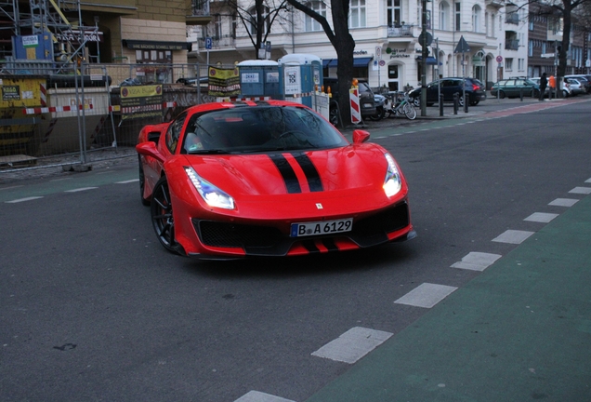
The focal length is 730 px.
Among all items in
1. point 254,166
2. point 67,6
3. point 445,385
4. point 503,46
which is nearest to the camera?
point 445,385

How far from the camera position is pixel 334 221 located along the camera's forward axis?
545cm

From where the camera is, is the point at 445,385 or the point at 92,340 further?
the point at 92,340

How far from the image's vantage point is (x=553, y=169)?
11.2 metres

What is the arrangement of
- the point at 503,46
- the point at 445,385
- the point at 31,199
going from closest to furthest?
1. the point at 445,385
2. the point at 31,199
3. the point at 503,46

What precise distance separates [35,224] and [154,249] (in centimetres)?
209

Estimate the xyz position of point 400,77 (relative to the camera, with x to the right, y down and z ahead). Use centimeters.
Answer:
(863, -1017, 6009)

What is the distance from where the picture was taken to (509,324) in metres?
4.30

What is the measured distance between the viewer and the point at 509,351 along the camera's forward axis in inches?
152

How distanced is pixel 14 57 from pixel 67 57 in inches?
86.9

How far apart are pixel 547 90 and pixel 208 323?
5219cm

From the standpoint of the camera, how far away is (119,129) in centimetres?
1576

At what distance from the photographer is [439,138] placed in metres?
18.2

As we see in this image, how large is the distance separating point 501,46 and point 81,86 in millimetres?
69243

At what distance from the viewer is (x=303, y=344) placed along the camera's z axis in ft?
13.3

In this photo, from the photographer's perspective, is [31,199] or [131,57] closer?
[31,199]

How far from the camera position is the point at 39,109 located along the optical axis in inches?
546

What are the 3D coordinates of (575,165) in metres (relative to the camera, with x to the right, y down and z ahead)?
(4.51, -0.58, 11.71)

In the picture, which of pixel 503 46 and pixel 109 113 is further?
pixel 503 46

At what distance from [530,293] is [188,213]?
2.57 metres

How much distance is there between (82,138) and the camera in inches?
558

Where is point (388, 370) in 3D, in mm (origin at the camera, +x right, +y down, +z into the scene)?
(470, 853, 3660)

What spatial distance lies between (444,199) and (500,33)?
72.6 meters
